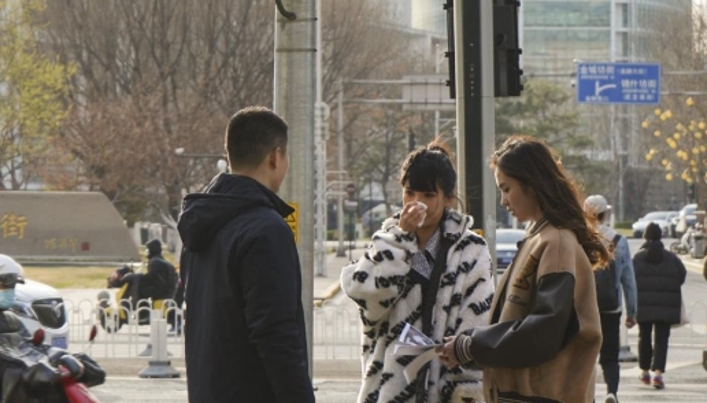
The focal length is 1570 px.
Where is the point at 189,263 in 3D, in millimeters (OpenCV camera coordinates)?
(-559, 213, 5378)

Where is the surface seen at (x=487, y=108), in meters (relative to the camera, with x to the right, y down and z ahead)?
(0.76, -0.53, 8.92)

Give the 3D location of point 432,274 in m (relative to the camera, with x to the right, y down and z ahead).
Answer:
(0.30, 0.28, 5.96)

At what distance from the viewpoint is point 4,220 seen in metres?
47.5

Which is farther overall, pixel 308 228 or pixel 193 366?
pixel 308 228

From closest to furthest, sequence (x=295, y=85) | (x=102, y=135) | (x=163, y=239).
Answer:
(x=295, y=85) < (x=102, y=135) < (x=163, y=239)

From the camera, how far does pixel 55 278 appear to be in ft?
135

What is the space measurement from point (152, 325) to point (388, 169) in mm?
62377

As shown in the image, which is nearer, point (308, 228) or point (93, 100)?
point (308, 228)

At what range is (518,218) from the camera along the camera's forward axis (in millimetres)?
5414

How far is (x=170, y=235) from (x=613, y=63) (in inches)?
717

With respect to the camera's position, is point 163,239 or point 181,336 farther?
point 163,239

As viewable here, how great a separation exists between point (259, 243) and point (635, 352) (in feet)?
51.4

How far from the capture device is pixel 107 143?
5470 cm

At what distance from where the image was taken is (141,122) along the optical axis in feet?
178

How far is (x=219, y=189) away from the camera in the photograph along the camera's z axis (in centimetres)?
532

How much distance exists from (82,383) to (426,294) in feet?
8.28

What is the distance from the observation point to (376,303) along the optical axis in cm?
596

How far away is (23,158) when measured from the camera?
59315mm

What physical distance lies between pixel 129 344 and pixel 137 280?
109 inches

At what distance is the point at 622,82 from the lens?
47135 mm

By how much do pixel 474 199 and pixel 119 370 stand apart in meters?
10.6

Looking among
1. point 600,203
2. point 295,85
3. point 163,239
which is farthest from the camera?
point 163,239
